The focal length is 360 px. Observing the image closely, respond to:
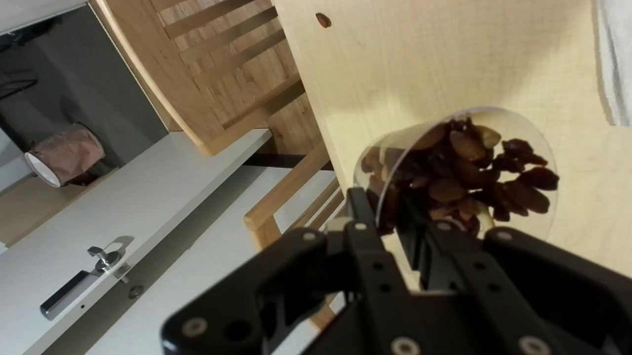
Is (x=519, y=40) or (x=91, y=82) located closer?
(x=519, y=40)

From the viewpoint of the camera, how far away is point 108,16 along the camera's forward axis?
52.9cm

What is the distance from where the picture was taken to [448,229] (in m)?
0.126

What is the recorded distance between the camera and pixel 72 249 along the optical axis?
151.3 cm

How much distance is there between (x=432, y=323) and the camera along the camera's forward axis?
3.38 inches

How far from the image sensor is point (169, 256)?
149.9 centimetres

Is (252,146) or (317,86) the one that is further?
(252,146)

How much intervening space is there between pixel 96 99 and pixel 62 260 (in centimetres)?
161.0

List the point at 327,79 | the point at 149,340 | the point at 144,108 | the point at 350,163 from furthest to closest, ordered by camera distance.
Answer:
the point at 144,108
the point at 149,340
the point at 350,163
the point at 327,79

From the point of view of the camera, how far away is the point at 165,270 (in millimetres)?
1485

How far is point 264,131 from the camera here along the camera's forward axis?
188.2 cm

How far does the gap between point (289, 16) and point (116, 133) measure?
2.801 meters

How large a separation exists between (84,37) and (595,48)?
2641 millimetres

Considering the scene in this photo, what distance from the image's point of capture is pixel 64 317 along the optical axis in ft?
3.867

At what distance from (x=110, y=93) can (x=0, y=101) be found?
203.6cm

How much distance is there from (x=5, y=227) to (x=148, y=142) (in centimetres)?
158.3

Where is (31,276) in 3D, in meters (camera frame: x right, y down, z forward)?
(-1.133, 0.391, 1.435)

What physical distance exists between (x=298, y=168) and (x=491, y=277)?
719 millimetres

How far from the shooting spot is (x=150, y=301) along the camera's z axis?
4.508 feet

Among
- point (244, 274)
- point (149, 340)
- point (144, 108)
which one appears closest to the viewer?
point (244, 274)

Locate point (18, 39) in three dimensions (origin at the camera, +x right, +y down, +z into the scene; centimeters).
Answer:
(-190.8, -88.2, 230.6)

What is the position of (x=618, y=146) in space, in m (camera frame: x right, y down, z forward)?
(0.335, -0.036, 0.404)

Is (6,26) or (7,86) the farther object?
(7,86)
